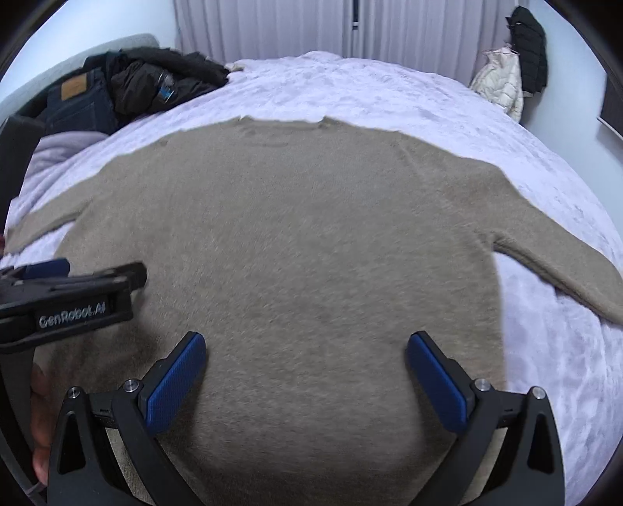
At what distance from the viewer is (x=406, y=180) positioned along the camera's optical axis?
188 mm

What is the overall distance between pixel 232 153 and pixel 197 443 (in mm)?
253

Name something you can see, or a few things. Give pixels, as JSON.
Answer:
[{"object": "white puffer coat", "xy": [498, 86]}]

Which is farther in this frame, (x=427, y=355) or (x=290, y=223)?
(x=290, y=223)

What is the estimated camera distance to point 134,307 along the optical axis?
0.125 meters

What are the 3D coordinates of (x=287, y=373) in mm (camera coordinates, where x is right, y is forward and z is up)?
(-8, 101, -49)

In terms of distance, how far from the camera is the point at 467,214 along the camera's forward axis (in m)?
0.160

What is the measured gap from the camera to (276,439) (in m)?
0.082

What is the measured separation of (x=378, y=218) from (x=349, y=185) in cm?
4.2

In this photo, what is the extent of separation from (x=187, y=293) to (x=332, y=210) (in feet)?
0.367

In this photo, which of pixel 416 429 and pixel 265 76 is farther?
pixel 265 76

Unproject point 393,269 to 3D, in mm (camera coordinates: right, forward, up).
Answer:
(51, 132, -3)

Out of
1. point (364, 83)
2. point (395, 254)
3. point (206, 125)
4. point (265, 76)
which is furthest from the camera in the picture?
point (265, 76)

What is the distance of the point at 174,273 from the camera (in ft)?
0.463

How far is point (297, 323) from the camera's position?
0.116 meters

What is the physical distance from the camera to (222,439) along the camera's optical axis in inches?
3.19

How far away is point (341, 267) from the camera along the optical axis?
136 millimetres

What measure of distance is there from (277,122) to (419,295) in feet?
0.982
